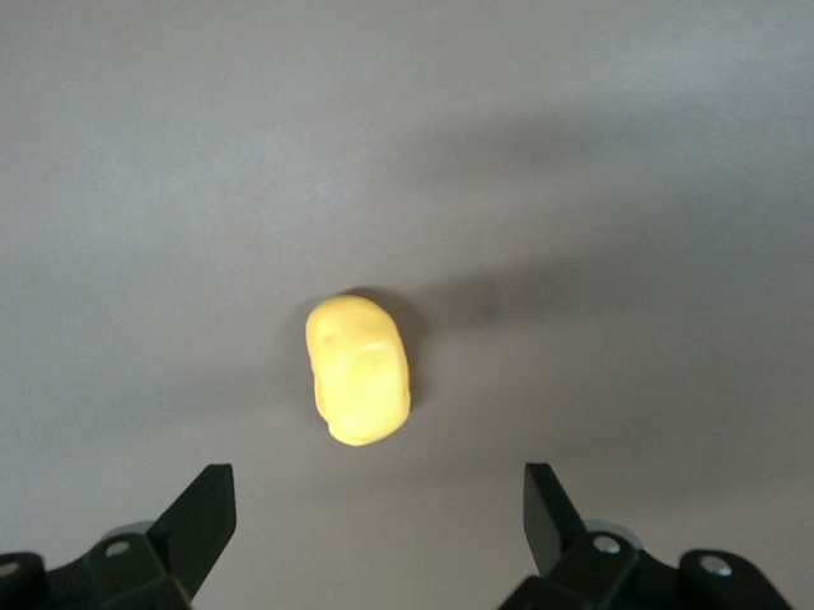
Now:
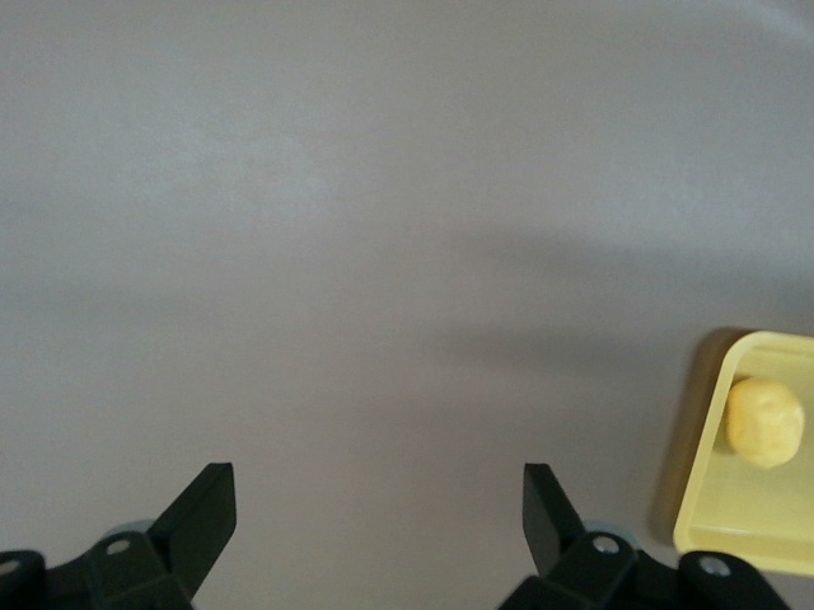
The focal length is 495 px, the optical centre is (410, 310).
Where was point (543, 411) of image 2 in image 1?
[767, 435]
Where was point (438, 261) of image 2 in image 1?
[544, 257]
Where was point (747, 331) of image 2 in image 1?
out of view
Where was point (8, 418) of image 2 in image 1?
out of view
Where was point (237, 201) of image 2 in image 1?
[203, 260]
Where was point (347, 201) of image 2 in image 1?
[372, 206]
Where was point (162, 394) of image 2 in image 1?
hidden
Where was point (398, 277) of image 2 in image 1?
[487, 301]
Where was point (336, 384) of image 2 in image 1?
[436, 481]
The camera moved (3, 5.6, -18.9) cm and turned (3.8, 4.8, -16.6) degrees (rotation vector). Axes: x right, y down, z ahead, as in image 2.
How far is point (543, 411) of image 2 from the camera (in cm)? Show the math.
Same point in image 1: (767, 435)
Lens distortion: small
Corrected for the turn = (767, 435) rotated by (-3.8, -4.8, 16.6) degrees = (663, 552)
Disparity in y = 552 - 411 = 141 px
Pixels from centre = 552 - 310 = 242 px
Depth = (focal length · move down - pixels from centre · move ahead) / disparity = (495 · 5.6 - 242 · (-18.9)) / 141 = (2772 - (-4573.8)) / 141 = 7345.8 / 141 = 52.1 cm
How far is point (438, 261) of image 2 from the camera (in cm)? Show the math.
Same point in image 1: (544, 257)
Lens distortion: small
Corrected for the turn = (544, 257) rotated by (-3.8, -4.8, 16.6) degrees = (505, 324)
Disparity in x = 505 - 438 = 67 px
Pixels from centre = 505 - 410 = 95 px
Depth = (focal length · move right - pixels from centre · move ahead) / disparity = (495 · 3 - 95 · (-18.9)) / 67 = (1485 - (-1795.5)) / 67 = 3280.5 / 67 = 49.0 cm
